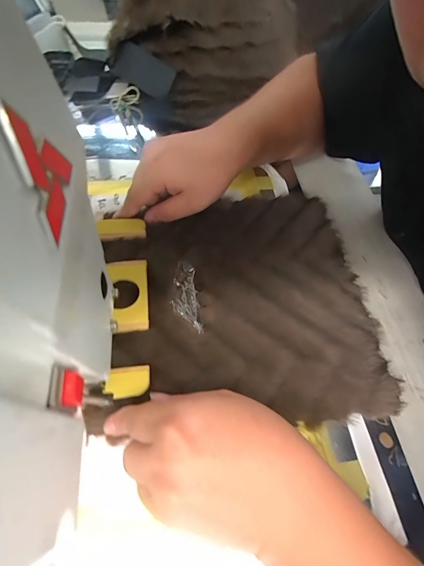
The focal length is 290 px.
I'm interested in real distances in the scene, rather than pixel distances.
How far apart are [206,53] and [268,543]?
57.6cm

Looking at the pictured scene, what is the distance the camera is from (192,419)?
0.173 m

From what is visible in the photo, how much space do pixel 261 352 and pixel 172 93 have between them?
439mm

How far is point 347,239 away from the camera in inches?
14.98

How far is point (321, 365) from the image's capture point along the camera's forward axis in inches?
10.12

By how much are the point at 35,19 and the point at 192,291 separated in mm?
589

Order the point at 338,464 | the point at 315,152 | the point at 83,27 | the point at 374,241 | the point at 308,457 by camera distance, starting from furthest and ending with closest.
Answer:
the point at 83,27 → the point at 315,152 → the point at 374,241 → the point at 338,464 → the point at 308,457

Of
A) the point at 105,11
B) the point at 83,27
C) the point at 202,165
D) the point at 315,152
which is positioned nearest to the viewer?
the point at 202,165

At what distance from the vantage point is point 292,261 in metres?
0.314

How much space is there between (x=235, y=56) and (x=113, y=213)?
33.6cm

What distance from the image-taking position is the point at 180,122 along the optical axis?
51.0 centimetres

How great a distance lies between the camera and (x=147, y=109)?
48.0cm

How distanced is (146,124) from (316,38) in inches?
14.55

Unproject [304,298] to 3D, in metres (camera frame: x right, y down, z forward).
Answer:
(0.092, 0.016, 0.292)

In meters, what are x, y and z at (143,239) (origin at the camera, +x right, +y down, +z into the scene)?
(-0.073, -0.046, 0.314)

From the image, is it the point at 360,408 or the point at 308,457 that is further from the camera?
the point at 360,408

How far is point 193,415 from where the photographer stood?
6.91 inches

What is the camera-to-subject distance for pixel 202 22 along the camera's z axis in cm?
42.3

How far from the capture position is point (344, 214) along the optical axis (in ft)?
1.349

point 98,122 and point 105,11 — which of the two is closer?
point 98,122

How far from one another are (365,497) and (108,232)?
0.323 metres

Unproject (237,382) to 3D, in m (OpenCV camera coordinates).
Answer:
(0.021, 0.084, 0.249)

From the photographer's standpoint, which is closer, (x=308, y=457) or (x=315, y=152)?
(x=308, y=457)
